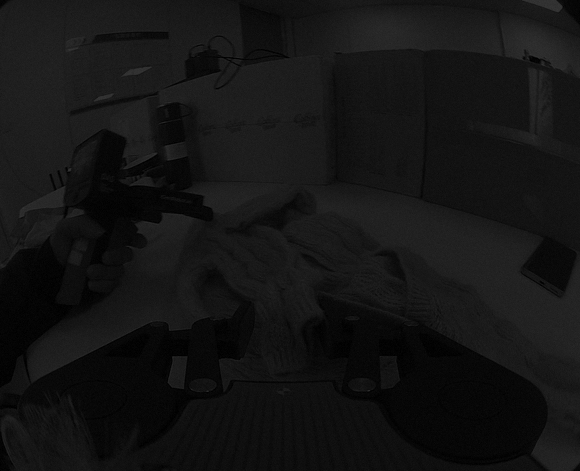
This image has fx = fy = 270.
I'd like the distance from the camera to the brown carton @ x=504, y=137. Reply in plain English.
I'd say 29.5 cm.

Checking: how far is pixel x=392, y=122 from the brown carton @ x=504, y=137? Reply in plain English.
Roughly 21.6 cm.

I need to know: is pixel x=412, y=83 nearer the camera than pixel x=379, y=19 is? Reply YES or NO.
YES.

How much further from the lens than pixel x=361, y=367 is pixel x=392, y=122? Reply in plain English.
Pixel x=392, y=122 is 38.3 cm farther back.

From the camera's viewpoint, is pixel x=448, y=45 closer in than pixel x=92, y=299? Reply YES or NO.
NO.

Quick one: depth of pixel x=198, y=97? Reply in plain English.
Depth: 58.0 cm.

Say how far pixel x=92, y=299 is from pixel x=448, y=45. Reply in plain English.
Just about 428.6 cm.

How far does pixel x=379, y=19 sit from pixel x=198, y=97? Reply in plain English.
About 402.6 cm.

